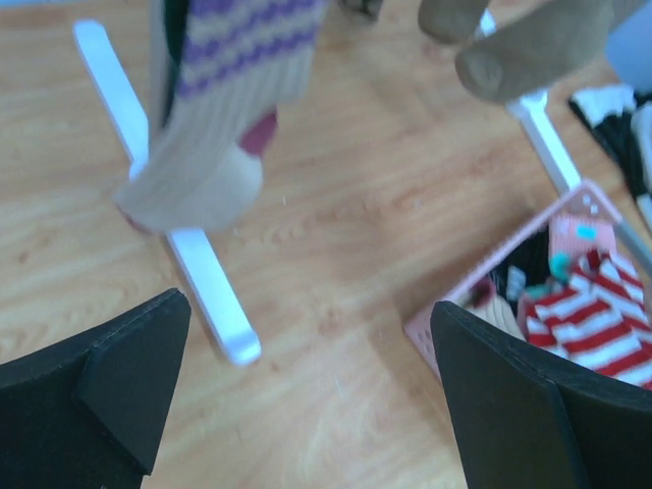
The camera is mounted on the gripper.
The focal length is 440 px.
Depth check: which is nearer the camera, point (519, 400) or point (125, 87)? point (519, 400)
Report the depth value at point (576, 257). 50.0 centimeters
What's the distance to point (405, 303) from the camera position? 48.0 centimeters
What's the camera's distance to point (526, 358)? 9.3 centimeters
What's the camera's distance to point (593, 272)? 47.6 centimeters
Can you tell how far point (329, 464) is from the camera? 39.5 centimeters
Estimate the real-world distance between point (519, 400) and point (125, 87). 46.1 centimeters
